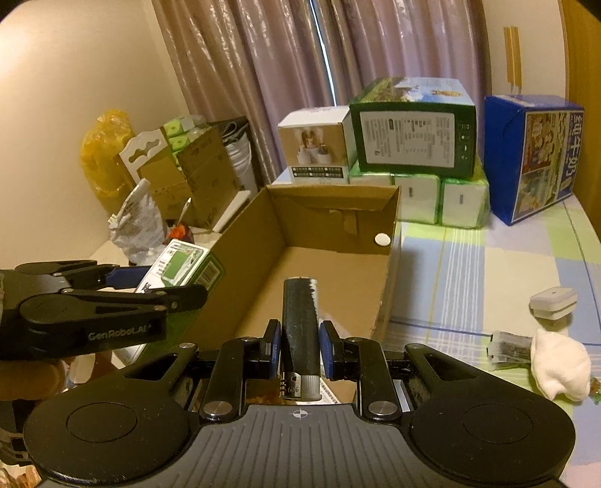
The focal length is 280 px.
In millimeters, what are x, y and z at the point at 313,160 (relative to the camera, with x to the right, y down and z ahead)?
(27, -197, 528)

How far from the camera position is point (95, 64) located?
1012 millimetres

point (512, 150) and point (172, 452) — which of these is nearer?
point (172, 452)

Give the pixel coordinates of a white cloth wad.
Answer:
[560, 369]

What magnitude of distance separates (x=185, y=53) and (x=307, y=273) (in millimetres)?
1836

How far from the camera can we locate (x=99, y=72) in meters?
1.062

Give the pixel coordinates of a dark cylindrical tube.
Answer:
(299, 319)

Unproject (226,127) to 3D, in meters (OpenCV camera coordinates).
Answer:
(-0.405, -0.742, 1.408)

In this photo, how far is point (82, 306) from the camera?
0.113 meters

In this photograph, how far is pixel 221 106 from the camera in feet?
5.288

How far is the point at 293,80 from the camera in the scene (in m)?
1.329

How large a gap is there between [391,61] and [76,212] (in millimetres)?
1857

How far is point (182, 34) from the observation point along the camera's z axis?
4.155ft

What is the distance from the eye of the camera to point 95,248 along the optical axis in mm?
1382

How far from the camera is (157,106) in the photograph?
60.57 inches

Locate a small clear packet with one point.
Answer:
(508, 347)

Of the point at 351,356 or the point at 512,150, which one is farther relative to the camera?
the point at 512,150

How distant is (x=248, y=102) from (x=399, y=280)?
1468mm

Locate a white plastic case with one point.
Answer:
[553,300]

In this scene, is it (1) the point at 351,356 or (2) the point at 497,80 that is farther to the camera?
(2) the point at 497,80

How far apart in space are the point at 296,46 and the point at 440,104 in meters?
1.221
